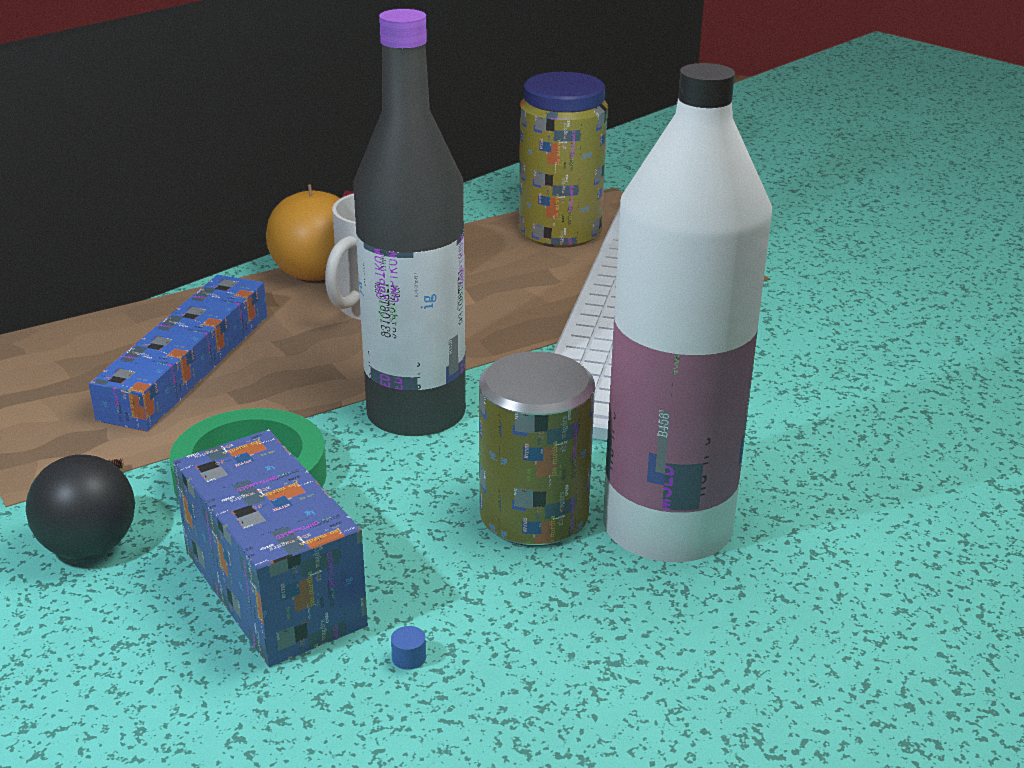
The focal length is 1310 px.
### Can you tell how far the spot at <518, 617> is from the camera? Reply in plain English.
From the viewpoint of this photo, the spot at <518, 617> is 805 mm away.

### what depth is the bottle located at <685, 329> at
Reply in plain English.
Seen from the camera, the bottle located at <685, 329> lies at a depth of 763 mm.

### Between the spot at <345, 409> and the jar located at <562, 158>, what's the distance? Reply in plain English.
In the real scene, the spot at <345, 409> and the jar located at <562, 158> are separated by 344 mm, point to point.

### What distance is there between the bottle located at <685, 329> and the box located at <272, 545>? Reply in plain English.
Measured in 3D, the distance from the bottle located at <685, 329> to the box located at <272, 545> is 267 mm.

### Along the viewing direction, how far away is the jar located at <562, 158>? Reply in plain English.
The camera is separated from the jar located at <562, 158> by 1201 mm.

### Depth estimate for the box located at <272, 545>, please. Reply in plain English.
By my estimate, the box located at <272, 545> is 744 mm from the camera.

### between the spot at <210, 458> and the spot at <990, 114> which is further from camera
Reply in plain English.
Of the spot at <210, 458> and the spot at <990, 114>, the more remote from the camera is the spot at <990, 114>.

